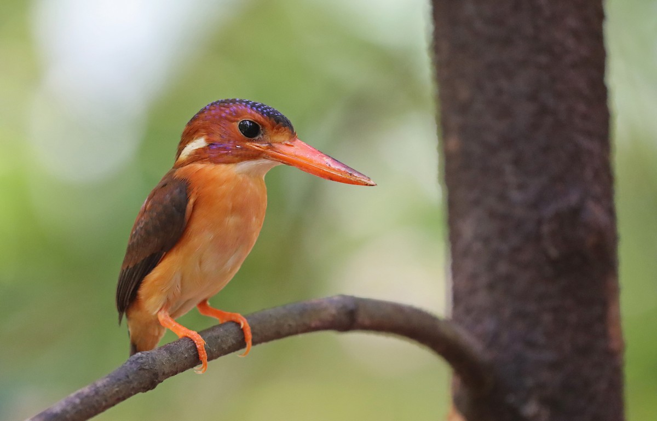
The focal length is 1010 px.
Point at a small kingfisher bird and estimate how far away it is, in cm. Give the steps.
Pixel: (209, 217)
Endpoints: (130, 352), (276, 111)
Apparent size = √((276 − 130)² + (352 − 111)²) = 282 px
True size ≈ 8.4 cm
Depth = focal length × true size / apparent size = 1010 × 8.4 / 282 = 30.1 cm
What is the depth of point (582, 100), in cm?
37.2
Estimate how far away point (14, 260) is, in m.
0.379
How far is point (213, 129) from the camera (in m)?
0.283
